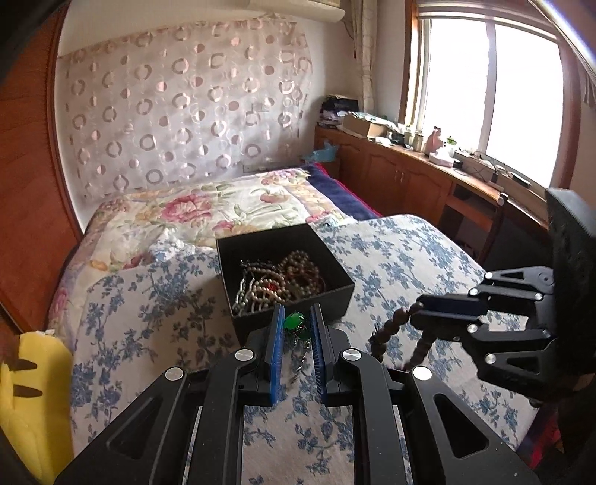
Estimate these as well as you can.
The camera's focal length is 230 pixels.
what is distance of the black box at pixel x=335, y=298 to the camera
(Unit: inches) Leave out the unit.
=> 8.9
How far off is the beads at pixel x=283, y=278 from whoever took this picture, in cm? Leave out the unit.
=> 27.3
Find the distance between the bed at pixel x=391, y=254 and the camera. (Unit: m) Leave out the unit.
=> 0.363
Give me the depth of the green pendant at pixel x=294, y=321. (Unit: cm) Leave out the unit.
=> 12.4
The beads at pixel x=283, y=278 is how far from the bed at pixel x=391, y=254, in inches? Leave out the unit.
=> 7.8
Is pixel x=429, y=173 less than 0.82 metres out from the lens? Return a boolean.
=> False
